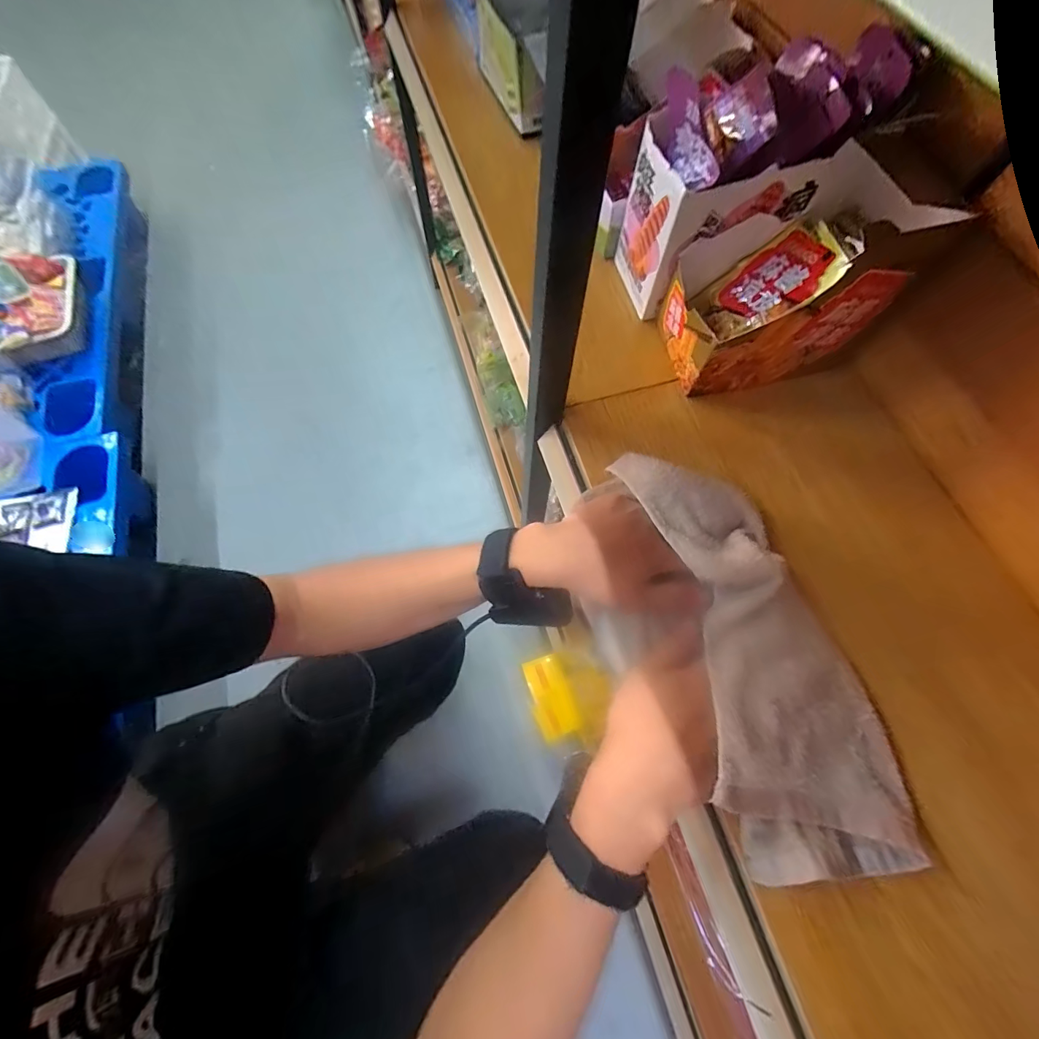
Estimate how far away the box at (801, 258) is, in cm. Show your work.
Edge pixels: (686, 395), (946, 207)
True size ≈ 28.6 cm
Size in pixels = √((946 - 686)² + (395 - 207)²) = 321 px
Focal length ≈ 440 px
Distance from the camera = focal length · true size / size in pixels = 440 · 28.6 / 321 = 39.2 cm
